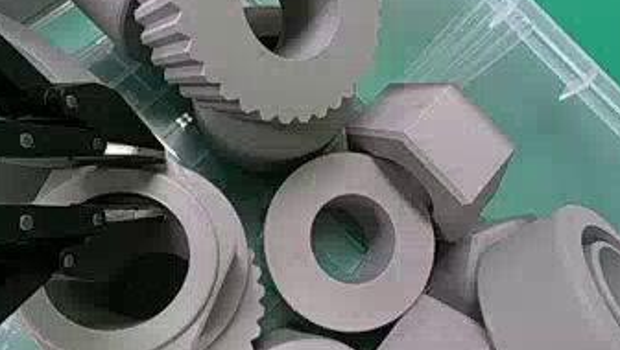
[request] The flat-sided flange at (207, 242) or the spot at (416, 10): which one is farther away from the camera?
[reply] the spot at (416, 10)
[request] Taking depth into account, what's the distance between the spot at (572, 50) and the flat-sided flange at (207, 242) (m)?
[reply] 0.178 metres
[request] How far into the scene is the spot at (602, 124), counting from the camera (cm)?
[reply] 17.9 centimetres
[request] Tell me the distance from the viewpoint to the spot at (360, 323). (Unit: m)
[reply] 0.212 metres
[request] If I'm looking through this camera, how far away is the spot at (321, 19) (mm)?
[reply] 197 millimetres
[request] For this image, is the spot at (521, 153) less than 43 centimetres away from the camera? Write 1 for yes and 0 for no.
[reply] 1
